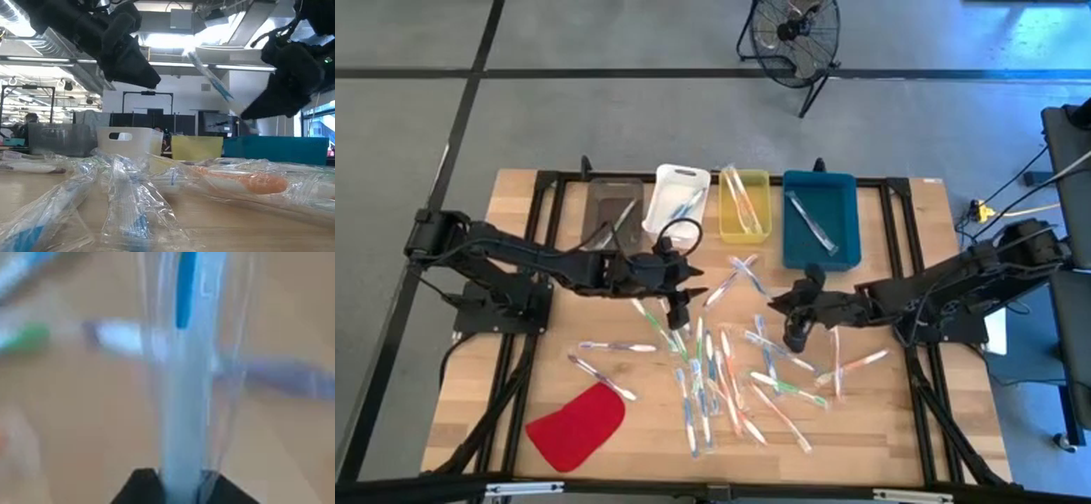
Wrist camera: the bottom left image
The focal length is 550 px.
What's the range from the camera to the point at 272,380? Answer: 238 mm
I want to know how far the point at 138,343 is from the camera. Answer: 253 mm
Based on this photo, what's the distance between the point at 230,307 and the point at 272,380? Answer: 55 mm
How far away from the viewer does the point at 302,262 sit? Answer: 300 mm
